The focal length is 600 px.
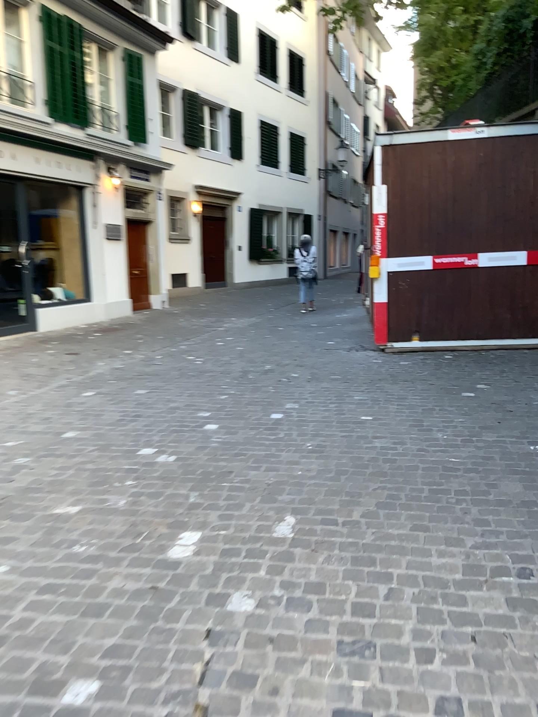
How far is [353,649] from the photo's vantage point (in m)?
1.77

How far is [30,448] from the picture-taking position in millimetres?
3910

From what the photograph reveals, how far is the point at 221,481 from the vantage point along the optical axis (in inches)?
125

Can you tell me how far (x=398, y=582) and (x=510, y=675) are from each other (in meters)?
0.52

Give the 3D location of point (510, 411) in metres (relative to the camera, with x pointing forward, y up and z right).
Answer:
(4.23, -0.43, 1.71)

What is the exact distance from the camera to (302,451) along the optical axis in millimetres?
3648

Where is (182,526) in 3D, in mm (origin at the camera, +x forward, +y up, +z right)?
(2639, -777, -378)

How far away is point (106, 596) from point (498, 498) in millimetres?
1802

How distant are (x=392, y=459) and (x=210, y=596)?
5.36 ft

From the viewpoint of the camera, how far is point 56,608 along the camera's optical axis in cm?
204

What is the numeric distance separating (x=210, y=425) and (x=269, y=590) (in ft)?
7.43

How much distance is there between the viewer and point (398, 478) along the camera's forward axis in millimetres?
3105

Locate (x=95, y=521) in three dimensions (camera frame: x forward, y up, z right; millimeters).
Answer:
(2742, -781, -791)

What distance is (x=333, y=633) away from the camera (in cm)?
185

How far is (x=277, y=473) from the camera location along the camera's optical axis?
328 cm

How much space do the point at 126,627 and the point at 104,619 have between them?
10cm

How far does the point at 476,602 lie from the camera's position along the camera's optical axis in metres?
1.98

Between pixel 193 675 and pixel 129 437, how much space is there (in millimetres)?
2530
